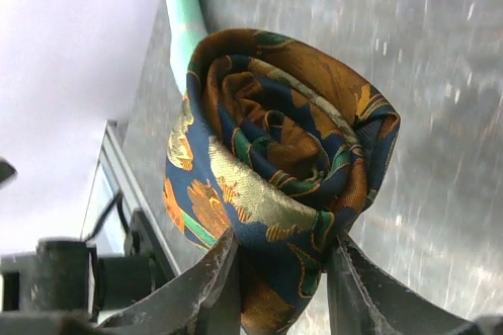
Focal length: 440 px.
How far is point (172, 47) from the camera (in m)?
0.408
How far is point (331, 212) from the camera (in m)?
0.124
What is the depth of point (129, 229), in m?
0.579
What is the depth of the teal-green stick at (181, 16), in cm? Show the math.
True span ≈ 3.2 cm
Edges: (169, 18), (201, 15)
Apparent span = √((201 - 169)² + (18 - 15)²) = 32 px
Depth = focal length · true span / apparent span = 440 · 3.2 / 32 = 44.0 cm
